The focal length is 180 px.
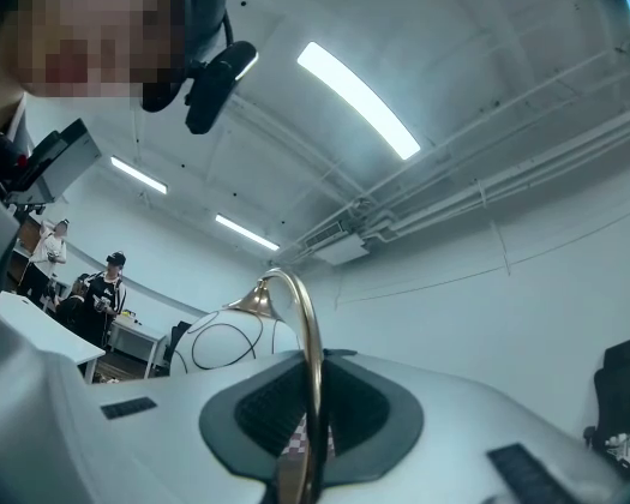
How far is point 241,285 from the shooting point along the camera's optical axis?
3865 millimetres

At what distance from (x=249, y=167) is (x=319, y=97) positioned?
140.3 cm

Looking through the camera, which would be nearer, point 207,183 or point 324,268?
point 207,183

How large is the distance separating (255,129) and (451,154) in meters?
2.409

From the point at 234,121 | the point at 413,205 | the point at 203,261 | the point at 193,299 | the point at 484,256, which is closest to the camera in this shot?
the point at 484,256

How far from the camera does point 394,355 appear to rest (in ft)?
6.036

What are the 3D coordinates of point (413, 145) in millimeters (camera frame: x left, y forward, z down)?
(-789, 1238, -862)

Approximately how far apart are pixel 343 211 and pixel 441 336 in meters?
2.143

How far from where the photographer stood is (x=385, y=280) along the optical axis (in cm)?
247.1

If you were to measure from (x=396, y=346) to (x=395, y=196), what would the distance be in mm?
1857

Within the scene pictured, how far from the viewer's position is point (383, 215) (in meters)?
2.240

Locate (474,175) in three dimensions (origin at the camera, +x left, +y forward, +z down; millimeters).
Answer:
(-2030, 1767, -989)

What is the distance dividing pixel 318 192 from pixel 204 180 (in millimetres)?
1989

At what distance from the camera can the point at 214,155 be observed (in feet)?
7.512

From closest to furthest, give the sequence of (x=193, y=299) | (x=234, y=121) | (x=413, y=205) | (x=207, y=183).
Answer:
(x=234, y=121), (x=413, y=205), (x=207, y=183), (x=193, y=299)

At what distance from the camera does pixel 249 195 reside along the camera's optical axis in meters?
2.951

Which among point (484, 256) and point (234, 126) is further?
point (234, 126)

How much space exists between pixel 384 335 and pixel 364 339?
1.053 feet

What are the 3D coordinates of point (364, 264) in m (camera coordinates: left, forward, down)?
(-0.824, 2.960, 0.209)

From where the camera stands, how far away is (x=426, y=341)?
1.631 metres

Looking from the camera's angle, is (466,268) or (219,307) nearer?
(466,268)

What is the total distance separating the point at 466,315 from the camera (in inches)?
56.04

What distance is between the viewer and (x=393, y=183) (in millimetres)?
2307
